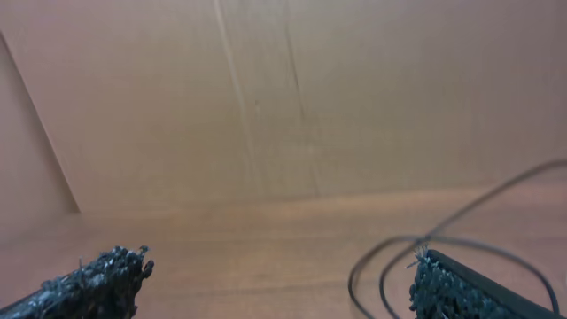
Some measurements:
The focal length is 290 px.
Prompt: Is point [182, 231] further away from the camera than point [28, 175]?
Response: no

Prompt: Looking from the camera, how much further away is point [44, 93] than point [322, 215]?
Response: 25.2 cm

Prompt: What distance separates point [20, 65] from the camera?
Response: 81.2 cm

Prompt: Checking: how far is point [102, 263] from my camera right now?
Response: 7.6 cm

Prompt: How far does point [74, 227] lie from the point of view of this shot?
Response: 83.9 cm

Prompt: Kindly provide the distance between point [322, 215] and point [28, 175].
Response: 93.6 cm

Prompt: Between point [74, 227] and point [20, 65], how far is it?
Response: 48.8 cm

